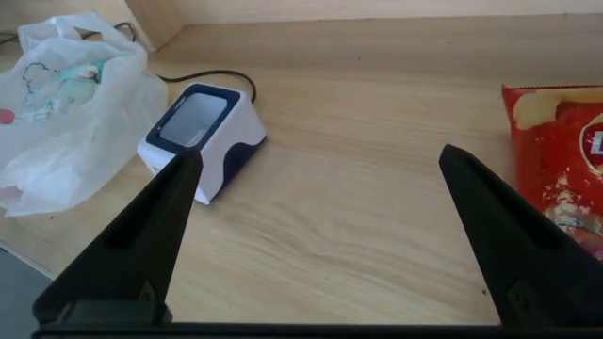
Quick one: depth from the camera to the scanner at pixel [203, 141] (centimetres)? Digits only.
29.7
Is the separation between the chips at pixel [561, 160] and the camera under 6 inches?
No
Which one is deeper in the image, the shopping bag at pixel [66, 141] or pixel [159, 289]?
shopping bag at pixel [66, 141]
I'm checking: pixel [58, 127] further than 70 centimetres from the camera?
No
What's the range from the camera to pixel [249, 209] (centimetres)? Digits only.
30.6
